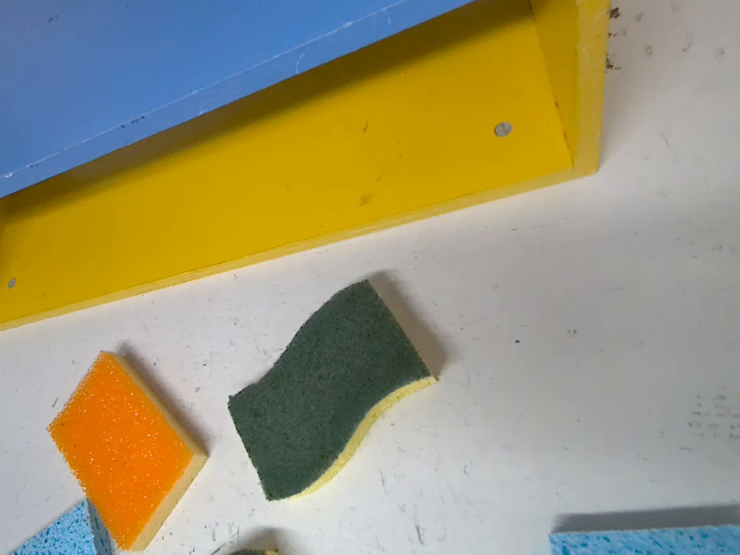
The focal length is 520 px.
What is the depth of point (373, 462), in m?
0.28
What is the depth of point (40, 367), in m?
0.43
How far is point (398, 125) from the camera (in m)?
0.34
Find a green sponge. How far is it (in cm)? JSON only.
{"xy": [350, 364], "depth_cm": 28.3}
